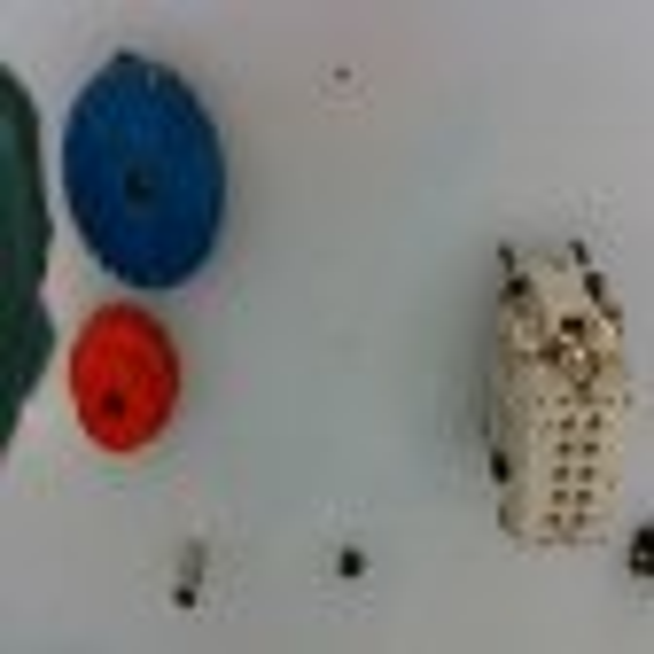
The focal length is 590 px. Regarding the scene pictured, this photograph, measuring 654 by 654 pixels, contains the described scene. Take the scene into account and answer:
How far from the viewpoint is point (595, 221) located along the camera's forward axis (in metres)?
0.236

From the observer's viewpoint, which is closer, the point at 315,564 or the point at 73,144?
the point at 73,144

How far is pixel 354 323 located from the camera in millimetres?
256

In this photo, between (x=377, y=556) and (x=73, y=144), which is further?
(x=377, y=556)

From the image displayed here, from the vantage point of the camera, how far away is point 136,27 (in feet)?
0.704

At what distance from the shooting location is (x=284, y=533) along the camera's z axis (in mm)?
291

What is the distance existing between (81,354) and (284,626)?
0.623ft

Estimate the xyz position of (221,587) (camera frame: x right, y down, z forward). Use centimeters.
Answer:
(-5.9, 14.2, 29.9)

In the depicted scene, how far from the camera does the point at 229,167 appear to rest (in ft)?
0.766

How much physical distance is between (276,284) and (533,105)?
132 millimetres

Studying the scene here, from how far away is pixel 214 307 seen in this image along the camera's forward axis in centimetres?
25.3

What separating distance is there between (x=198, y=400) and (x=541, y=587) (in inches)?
8.08

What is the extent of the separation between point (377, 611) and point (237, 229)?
0.216 m

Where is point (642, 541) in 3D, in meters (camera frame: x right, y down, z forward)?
(0.155, 0.105, 0.258)

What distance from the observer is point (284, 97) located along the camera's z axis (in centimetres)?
22.7

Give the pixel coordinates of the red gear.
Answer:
(128, 369)

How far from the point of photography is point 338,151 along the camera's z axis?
0.233 m

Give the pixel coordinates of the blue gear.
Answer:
(151,159)

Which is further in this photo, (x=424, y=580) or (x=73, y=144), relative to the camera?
(x=424, y=580)
